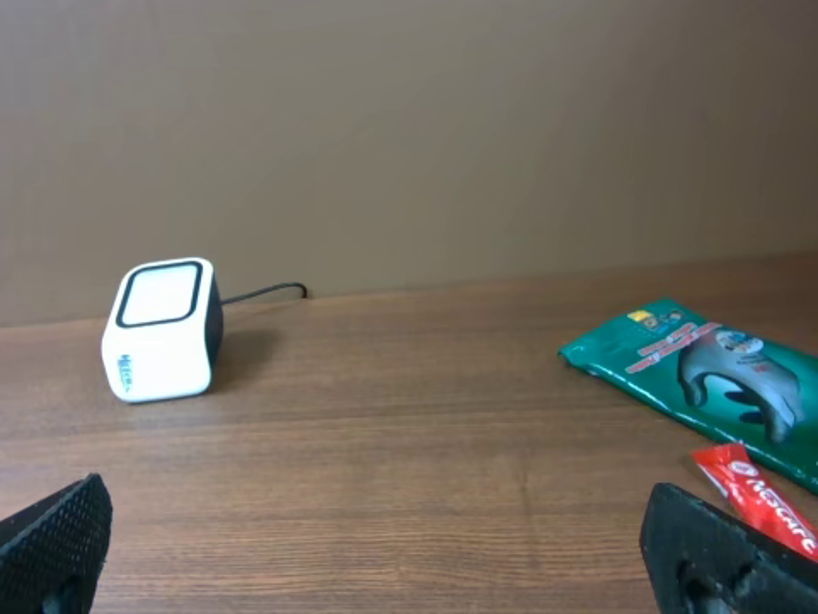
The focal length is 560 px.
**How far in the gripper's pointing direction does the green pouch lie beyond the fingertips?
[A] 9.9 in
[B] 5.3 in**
[A] 9.9 in

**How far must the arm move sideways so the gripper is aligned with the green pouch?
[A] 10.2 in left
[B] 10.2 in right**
[B] 10.2 in right

